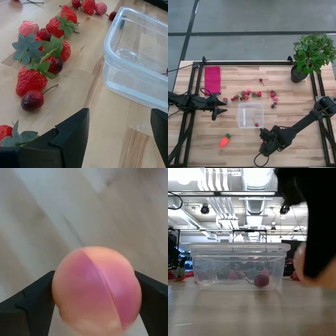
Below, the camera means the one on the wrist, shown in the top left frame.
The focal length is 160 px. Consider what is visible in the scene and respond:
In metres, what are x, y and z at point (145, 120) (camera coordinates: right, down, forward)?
(0.085, 0.050, 0.207)

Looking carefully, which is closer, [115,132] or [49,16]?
[115,132]

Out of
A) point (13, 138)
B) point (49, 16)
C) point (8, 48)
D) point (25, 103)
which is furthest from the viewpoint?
point (49, 16)

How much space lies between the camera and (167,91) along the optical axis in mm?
188

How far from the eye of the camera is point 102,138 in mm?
176

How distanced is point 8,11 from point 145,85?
265 mm

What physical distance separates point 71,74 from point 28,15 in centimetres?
15.4

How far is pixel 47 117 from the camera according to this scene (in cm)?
17.9

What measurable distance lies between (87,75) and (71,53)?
0.050 metres

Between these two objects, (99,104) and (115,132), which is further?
(99,104)

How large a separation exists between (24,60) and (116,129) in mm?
149

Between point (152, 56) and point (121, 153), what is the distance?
0.772ft

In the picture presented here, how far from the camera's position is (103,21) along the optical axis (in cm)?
37.4

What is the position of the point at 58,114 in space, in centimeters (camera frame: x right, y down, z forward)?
(-2.8, 3.4, 18.4)

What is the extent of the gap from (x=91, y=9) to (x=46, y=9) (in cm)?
10.0

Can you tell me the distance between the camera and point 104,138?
17.7 cm

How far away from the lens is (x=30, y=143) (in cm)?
6.3

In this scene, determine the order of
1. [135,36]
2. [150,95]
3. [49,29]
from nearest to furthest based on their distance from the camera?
[150,95]
[49,29]
[135,36]

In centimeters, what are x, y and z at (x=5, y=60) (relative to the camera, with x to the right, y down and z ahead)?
(-10.0, -3.0, 21.9)

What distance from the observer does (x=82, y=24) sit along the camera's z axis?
13.25 inches

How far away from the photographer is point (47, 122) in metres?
0.175

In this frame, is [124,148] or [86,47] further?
[86,47]

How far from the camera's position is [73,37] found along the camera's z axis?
11.66 inches
